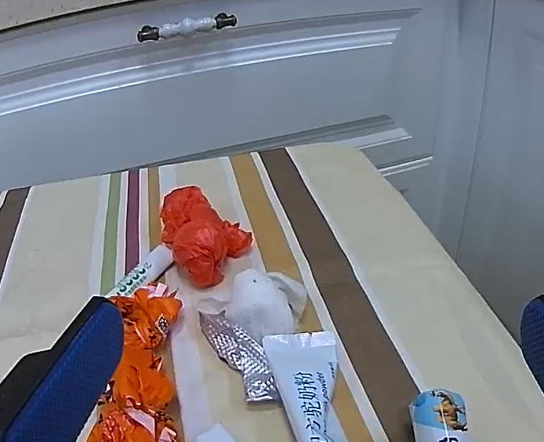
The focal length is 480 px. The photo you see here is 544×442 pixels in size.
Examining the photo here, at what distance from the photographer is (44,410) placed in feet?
0.262

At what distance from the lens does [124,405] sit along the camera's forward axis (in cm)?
23.5

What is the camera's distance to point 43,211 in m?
0.444

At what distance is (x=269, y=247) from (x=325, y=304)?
0.076 metres

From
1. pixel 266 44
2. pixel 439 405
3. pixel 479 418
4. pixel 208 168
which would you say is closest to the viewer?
pixel 439 405

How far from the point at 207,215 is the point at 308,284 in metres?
0.089

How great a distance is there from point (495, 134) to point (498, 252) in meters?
0.201

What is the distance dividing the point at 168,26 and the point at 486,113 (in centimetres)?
48.1

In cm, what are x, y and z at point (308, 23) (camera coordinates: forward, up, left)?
(58.7, 25.4, -4.4)

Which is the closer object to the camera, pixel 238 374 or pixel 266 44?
pixel 238 374

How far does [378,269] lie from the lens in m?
0.352

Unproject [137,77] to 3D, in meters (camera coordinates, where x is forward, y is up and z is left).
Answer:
(0.556, 0.171, 0.167)

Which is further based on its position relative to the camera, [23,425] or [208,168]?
[208,168]

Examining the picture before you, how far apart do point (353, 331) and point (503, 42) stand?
50.5cm

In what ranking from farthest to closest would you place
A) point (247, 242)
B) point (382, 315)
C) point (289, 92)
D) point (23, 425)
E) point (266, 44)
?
1. point (289, 92)
2. point (266, 44)
3. point (247, 242)
4. point (382, 315)
5. point (23, 425)

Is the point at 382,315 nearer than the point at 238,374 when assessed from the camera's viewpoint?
No

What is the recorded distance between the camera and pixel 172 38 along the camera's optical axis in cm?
54.4

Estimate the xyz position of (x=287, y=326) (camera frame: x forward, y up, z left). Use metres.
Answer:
(0.291, -0.064, -0.009)

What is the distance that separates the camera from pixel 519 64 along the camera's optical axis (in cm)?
57.5

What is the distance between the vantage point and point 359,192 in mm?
436

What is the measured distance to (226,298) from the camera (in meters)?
0.309

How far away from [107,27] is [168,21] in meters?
0.072

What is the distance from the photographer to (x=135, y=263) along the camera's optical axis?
0.377m
